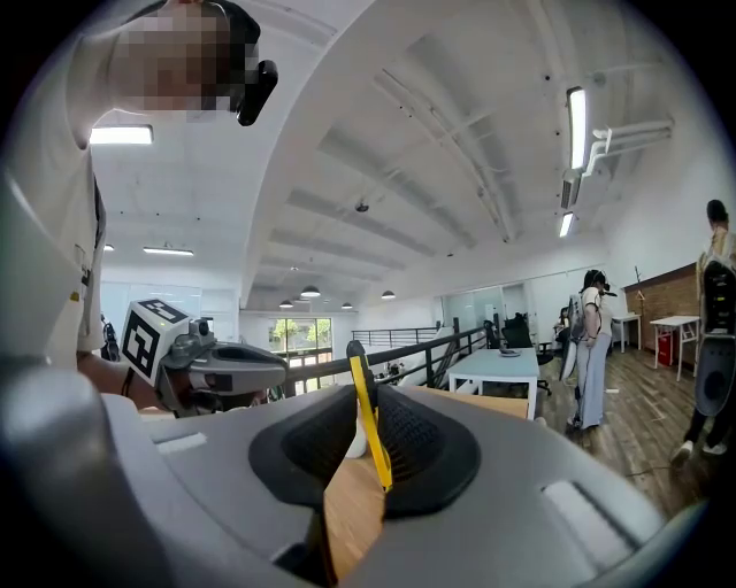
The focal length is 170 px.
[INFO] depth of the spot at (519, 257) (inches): 163.9
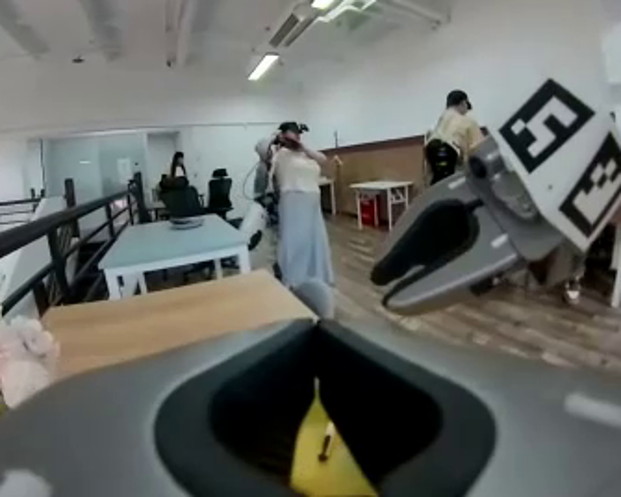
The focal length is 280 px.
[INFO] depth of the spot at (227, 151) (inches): 209.4
